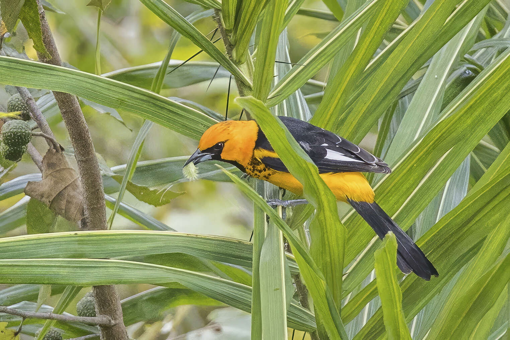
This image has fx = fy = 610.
[request] From the camera's point of view, how much farther is the spot at x=123, y=99 than the spot at x=495, y=216? Answer in a sentence.
[reply] Along the optical axis, the spot at x=123, y=99 lies beyond the spot at x=495, y=216 by 6 cm.
[request] How much is the distance from the spot at x=123, y=99 to the bird located at x=329, y=165? Answer in a sentence.
[reply] A straight line from the spot at x=123, y=99 to the bird located at x=329, y=165 would be 15 cm long.
[request] What depth does the camera see the bird at? Answer in a sentence.
[reply] The distance between the lens and the bird is 44 cm.
